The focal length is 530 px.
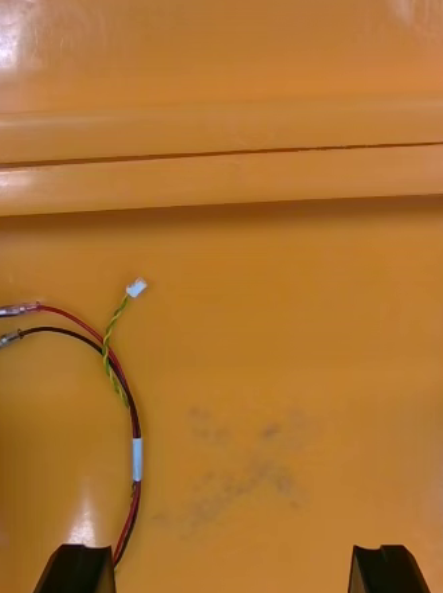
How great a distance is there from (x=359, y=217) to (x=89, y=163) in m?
0.12

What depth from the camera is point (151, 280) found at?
0.24 m

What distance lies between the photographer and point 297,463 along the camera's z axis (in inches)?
10.32

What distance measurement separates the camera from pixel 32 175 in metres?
0.17

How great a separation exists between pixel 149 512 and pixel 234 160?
0.628 feet

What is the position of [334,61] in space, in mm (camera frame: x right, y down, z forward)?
(47, -97, 218)

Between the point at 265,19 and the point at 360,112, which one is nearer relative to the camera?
the point at 360,112

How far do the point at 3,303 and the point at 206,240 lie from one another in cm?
10.0

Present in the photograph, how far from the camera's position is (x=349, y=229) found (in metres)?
0.23

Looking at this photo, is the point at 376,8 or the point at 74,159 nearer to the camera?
the point at 74,159

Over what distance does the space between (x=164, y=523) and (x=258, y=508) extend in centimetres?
5.0

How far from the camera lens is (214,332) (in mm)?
248

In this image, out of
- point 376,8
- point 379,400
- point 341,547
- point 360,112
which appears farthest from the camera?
point 341,547

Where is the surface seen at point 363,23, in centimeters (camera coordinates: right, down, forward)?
(5.7, -11.1, 21.4)

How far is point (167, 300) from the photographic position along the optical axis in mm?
245

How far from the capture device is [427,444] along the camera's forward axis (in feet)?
0.84

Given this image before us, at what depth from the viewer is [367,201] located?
0.23 m

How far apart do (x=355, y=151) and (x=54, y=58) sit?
136 mm

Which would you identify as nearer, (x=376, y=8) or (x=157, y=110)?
(x=157, y=110)

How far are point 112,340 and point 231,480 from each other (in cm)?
9.3

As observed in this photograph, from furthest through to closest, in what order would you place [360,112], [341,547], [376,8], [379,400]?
[341,547] > [379,400] > [376,8] > [360,112]

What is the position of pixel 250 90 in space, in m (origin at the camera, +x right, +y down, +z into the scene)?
(0.012, -0.086, 0.221)

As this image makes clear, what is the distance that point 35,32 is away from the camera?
0.721 ft
